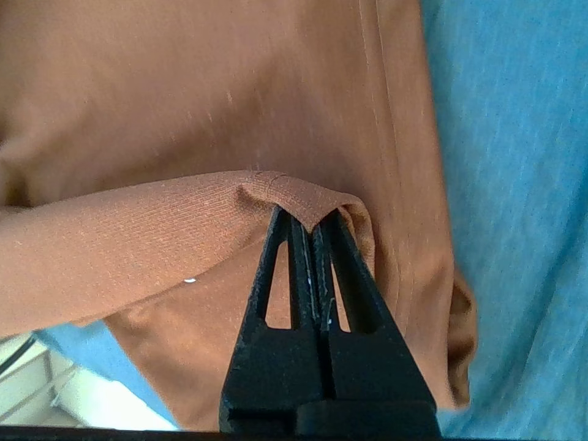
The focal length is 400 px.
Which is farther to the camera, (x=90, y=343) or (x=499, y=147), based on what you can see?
(x=90, y=343)

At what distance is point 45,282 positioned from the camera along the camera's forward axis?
200 mm

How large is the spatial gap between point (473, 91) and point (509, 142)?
22mm

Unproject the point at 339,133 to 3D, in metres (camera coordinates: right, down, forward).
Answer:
(0.017, -0.033, 0.149)

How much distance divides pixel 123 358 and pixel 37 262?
0.389ft

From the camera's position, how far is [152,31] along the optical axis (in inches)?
6.84

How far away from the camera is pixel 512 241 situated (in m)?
0.153

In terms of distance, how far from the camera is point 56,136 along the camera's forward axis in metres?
0.224

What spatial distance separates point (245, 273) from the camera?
0.182 m

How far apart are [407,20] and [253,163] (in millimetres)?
81

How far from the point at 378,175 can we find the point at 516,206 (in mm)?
52

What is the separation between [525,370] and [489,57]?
12.3cm

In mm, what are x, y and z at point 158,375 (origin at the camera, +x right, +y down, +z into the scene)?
(-86, 97, 243)

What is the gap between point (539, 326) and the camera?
15.8 centimetres

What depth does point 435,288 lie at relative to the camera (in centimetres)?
15.0

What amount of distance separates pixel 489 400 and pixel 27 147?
287mm

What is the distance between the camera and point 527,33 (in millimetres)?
132

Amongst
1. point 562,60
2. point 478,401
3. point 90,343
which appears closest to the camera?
point 562,60

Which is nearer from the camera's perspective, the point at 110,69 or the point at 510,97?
the point at 510,97

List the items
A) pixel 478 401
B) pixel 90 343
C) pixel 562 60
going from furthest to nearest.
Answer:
pixel 90 343
pixel 478 401
pixel 562 60

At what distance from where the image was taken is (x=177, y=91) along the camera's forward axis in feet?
0.585

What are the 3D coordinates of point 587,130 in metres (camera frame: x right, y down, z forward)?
(0.095, -0.029, 0.132)
